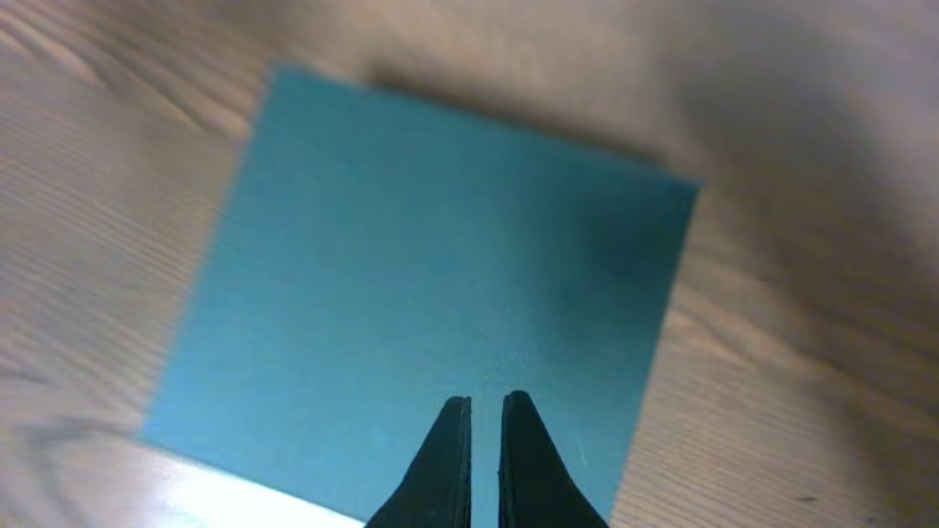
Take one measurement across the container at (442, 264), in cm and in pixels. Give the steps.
Real size ≈ 19.8 cm
Edge pixels: (211, 258), (646, 383)
Size in the image = √((646 − 211)² + (383 − 258)²) = 453 px
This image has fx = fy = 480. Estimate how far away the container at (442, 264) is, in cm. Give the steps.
Distance from the camera = focal length × real size ÷ size in the image = 480 × 19.8 ÷ 453 = 21.0 cm
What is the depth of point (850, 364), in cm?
27.4
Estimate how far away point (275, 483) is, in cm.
19.9
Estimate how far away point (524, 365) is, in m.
0.20
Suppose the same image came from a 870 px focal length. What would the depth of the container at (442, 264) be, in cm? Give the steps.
Distance from the camera = focal length × real size ÷ size in the image = 870 × 19.8 ÷ 453 = 38.0 cm
